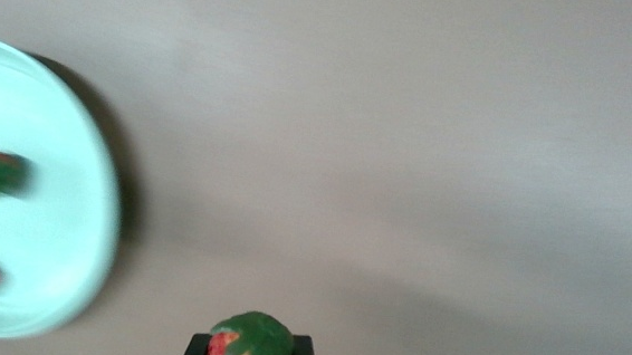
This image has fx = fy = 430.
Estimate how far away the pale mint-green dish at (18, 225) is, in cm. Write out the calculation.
Actual size ~ 18.7 cm
Opposite edges: (18, 50), (18, 336)
Apparent size = 336 - 50 = 286 px
Depth = focal length * actual size / apparent size = 430 * 18.7 / 286 = 28.1 cm
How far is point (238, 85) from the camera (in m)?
0.26
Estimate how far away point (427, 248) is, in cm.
26.4
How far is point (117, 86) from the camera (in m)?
0.28
